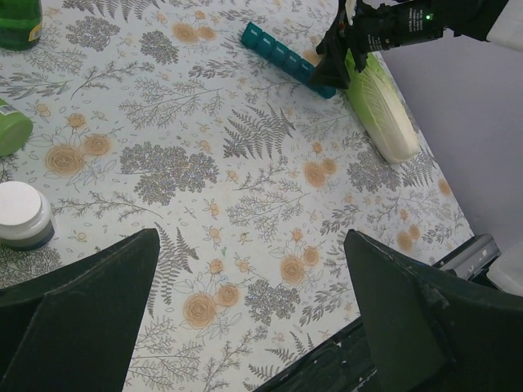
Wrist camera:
How far must the arm move sideways so the gripper is aligned with the jar at (26,211)? Tell me briefly.
Answer: Maybe 18.8 centimetres left.
Say the depth of the jar at (26,211). Tell me briefly.
Answer: 26.1 centimetres from the camera.
